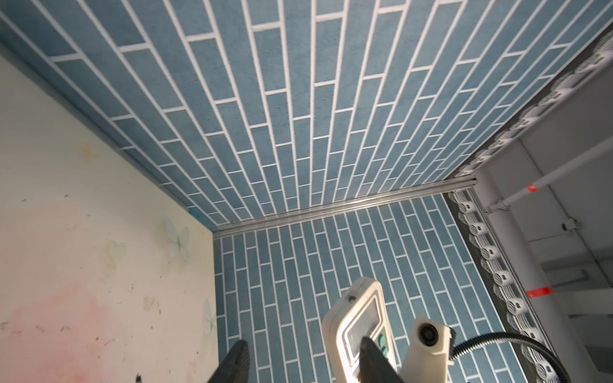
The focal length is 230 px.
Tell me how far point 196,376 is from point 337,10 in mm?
668

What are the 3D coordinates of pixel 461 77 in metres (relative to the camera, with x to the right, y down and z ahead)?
(0.283, -0.191, 0.450)

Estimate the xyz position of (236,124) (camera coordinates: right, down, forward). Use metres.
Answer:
(-0.130, -0.111, 0.436)

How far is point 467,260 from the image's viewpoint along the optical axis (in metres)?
0.758

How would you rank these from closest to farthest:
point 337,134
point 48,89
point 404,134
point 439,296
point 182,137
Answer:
1. point 48,89
2. point 182,137
3. point 337,134
4. point 404,134
5. point 439,296

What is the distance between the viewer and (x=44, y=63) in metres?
0.295

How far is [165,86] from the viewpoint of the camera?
0.349 meters

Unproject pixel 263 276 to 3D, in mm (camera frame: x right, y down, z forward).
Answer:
(-143, 266, 748)

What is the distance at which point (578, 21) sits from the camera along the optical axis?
0.399 meters

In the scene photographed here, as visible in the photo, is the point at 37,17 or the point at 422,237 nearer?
the point at 37,17

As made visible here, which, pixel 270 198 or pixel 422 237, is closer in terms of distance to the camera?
pixel 270 198

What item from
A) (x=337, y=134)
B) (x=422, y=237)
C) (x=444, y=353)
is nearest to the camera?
(x=444, y=353)

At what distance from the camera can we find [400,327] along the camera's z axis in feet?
2.211

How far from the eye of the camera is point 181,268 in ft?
1.659

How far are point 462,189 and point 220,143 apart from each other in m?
0.853

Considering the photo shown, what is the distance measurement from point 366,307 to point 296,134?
38.5cm

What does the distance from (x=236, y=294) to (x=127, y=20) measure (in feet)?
2.192

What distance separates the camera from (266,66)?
0.355m

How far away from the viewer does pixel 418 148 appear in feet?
2.071

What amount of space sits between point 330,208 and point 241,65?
55.9cm

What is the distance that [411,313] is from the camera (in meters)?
0.690

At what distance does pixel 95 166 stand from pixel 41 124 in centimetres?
7.5
